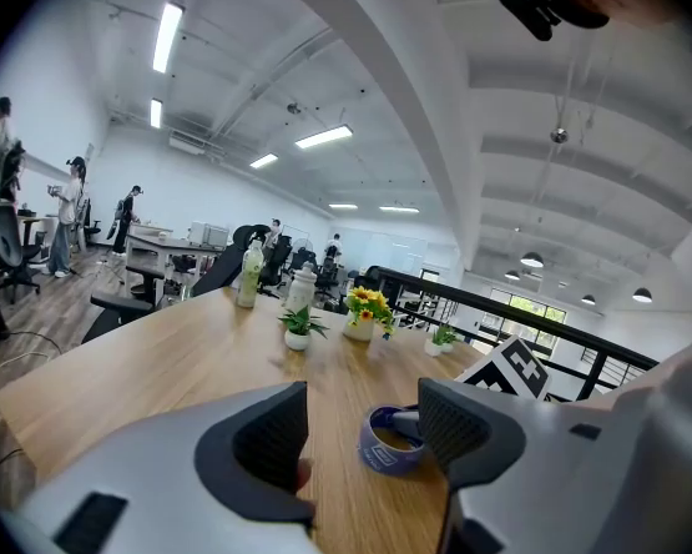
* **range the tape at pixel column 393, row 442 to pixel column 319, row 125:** 4.62 metres.
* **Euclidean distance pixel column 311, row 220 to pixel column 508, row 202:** 5.94 metres.
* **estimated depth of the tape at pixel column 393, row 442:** 0.21 metres.
